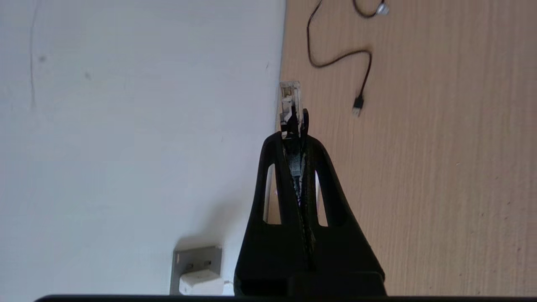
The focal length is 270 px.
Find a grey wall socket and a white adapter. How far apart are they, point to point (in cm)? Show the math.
Grey wall socket: at (195, 258), depth ≈ 44.7 cm
White adapter: at (201, 282), depth ≈ 41.3 cm
Gap in the image plane ≈ 3.0 cm
Depth gap = 44.7 - 41.3 = 3.4 cm
Total distance = sqrt(gap in the image plane^2 + depth gap^2) = sqrt(3.0^2 + 3.4^2) = 4.5 cm
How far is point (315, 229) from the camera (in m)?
0.081
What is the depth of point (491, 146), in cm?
28.9
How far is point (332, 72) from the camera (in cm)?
45.8
